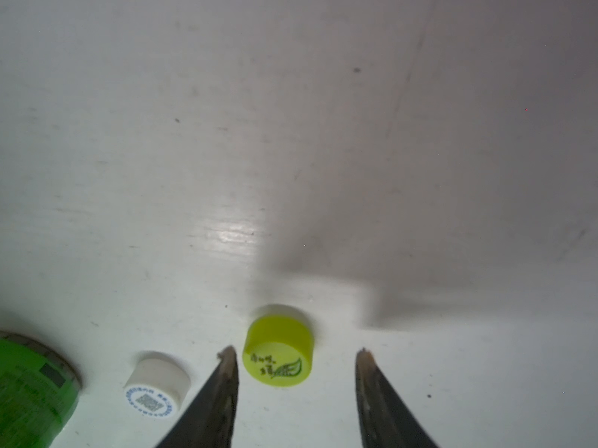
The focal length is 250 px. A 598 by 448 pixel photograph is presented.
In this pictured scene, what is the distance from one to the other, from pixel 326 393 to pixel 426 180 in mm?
108

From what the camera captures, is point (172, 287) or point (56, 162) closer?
point (56, 162)

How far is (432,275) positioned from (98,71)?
0.12 m

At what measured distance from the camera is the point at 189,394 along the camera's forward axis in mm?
139

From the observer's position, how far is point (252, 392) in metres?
0.13

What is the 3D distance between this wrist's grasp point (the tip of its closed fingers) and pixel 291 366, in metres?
0.007

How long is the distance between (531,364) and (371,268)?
0.08 m

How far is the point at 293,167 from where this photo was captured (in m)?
0.08

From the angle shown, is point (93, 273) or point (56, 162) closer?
point (56, 162)

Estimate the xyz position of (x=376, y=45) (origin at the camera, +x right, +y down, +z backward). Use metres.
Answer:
(0.019, -0.040, -0.061)

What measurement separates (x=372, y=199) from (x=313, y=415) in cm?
12.1

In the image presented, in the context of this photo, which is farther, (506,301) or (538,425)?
(538,425)

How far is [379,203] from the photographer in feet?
0.26

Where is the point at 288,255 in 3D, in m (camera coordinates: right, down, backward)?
(-0.004, 0.011, -0.092)

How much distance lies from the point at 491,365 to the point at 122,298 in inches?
6.31

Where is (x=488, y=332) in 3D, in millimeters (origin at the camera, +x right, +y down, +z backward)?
(73, 39, -99)

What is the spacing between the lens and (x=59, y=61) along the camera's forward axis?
6.8 cm

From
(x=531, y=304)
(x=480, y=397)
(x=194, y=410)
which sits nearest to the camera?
(x=194, y=410)

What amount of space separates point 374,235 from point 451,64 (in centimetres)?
4.7

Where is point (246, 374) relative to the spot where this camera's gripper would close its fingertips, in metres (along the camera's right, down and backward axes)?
(-0.025, 0.021, -0.032)

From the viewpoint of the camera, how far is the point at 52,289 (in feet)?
0.36

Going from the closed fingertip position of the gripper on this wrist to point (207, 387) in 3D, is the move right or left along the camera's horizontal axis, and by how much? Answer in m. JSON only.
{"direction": "left", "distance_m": 0.025}

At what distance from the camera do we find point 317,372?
0.396ft

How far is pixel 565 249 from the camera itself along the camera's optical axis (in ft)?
0.27

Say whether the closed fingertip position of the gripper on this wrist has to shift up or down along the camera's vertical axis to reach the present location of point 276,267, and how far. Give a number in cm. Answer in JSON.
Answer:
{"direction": "up", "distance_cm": 3.5}

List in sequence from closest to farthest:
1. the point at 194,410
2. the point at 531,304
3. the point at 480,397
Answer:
1. the point at 194,410
2. the point at 531,304
3. the point at 480,397

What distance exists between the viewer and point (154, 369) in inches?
4.90
